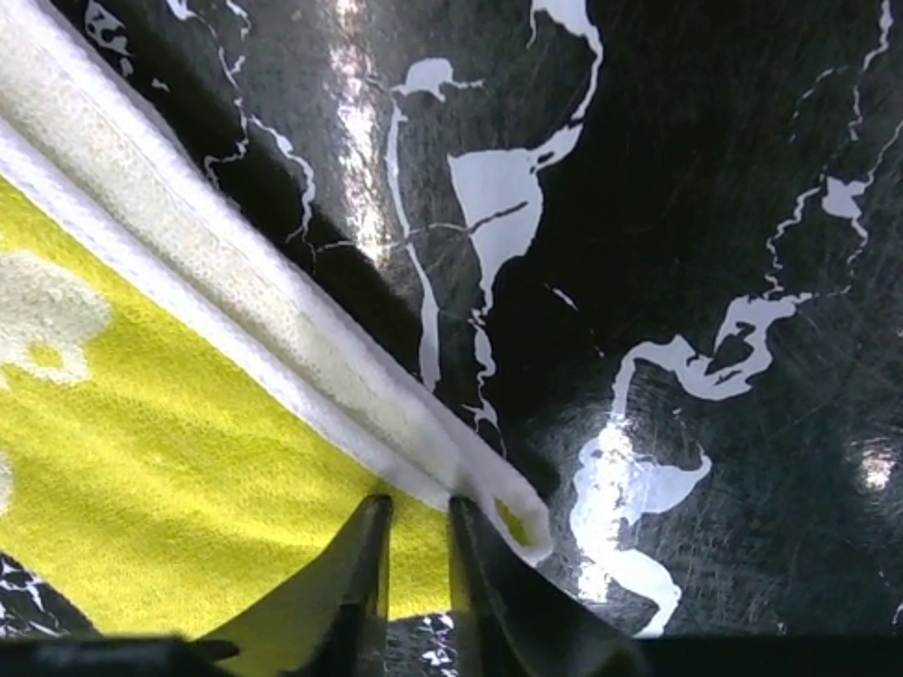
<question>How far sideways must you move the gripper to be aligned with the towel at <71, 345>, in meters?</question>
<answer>0.062 m to the left</answer>
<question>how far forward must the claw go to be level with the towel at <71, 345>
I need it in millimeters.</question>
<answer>12 mm</answer>
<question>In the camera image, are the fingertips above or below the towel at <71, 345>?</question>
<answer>below</answer>
